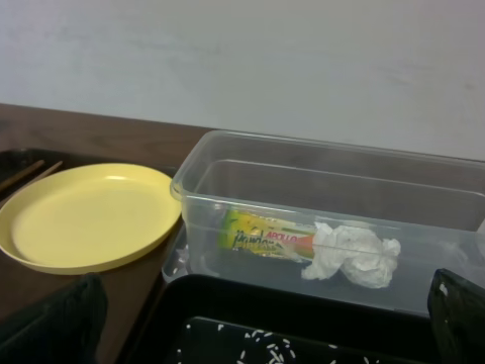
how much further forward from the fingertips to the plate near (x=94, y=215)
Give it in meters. Approximately 0.245 meters
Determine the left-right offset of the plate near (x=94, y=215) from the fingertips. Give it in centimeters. Left by 18.9 centimeters
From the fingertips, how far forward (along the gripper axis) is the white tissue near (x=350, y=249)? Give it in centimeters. Approximately 14.2 centimeters
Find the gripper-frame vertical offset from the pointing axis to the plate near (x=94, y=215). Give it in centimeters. Down by 11.8 centimeters
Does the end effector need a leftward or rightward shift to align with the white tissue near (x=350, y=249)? Right
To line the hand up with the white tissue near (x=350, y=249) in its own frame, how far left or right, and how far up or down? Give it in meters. Right by 0.070 meters / down by 0.086 meters
